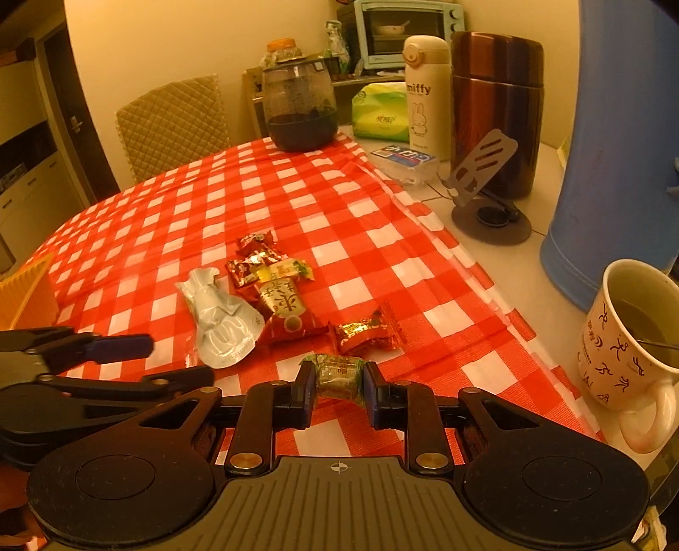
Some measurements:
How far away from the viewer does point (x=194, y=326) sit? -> 24.9 centimeters.
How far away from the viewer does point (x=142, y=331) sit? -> 25.1 centimeters.
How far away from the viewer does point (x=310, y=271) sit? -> 27.4 centimeters.
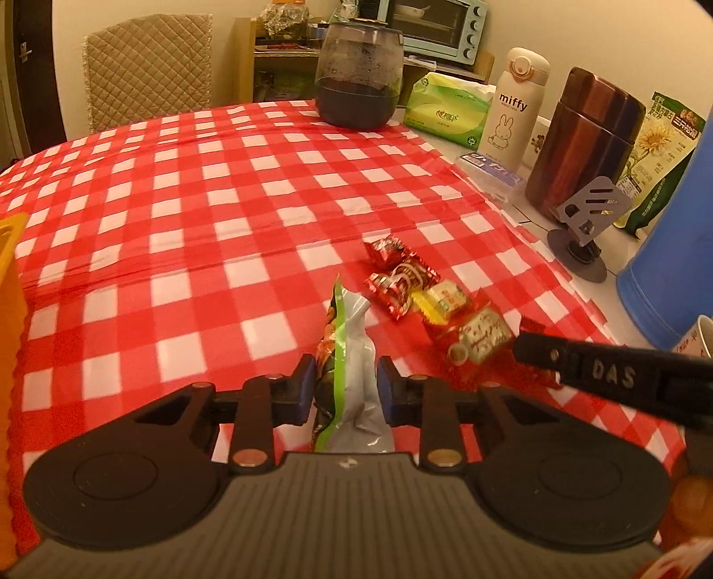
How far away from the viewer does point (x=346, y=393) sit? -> 13.0 centimeters.
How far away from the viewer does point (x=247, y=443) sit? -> 6.4 centimeters.
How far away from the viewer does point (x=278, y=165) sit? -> 34.5 centimeters.
